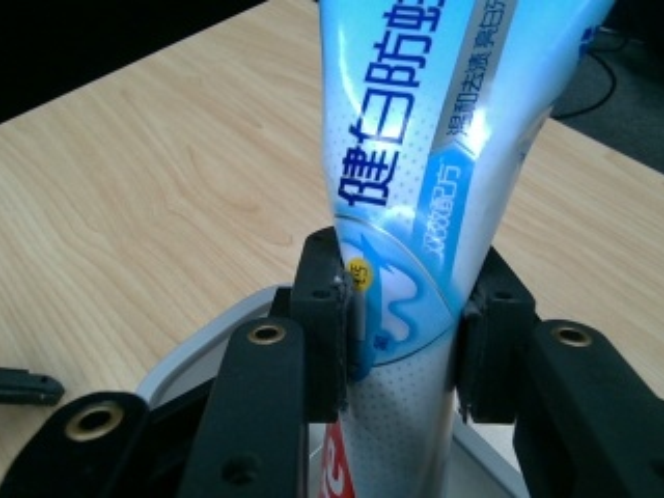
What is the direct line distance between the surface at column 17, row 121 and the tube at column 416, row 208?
0.46 m
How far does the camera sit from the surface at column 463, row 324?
The depth is 0.08 m.
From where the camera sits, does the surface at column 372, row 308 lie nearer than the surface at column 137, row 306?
Yes.
